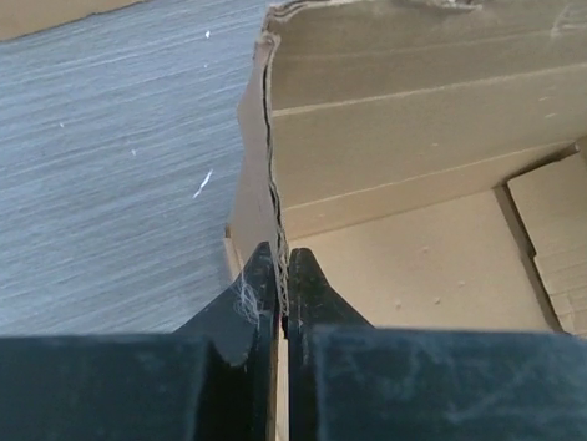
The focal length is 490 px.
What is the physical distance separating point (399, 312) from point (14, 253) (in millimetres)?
271

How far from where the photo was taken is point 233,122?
0.37 m

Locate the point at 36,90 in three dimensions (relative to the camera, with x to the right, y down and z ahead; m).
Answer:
(-0.190, -0.096, 0.352)

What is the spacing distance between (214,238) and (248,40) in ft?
0.53

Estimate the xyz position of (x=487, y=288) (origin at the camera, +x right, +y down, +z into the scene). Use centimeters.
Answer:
(14.5, 5.1, 37.0)

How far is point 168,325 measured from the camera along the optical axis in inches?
13.19

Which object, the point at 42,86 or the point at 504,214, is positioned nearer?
the point at 42,86

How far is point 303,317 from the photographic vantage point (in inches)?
3.67

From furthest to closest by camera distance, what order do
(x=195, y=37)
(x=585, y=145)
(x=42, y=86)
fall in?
(x=195, y=37) → (x=42, y=86) → (x=585, y=145)

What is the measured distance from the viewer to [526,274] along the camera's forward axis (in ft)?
1.23

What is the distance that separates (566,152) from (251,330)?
32.4 centimetres

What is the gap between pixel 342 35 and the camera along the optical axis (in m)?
0.12

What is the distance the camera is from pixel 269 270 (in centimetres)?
12.0

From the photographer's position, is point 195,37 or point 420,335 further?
point 195,37

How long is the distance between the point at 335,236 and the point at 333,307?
264 millimetres

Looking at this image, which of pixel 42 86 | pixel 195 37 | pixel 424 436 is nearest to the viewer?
pixel 424 436

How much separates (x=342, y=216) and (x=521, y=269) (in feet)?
0.51

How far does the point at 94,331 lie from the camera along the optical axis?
0.33 metres

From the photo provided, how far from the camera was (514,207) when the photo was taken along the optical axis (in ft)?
1.26

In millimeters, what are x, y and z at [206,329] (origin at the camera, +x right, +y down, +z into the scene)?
(-15, 19, 86)

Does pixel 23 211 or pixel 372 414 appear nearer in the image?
pixel 372 414

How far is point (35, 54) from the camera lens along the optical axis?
0.36 m

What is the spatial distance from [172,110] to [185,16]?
8.1 cm
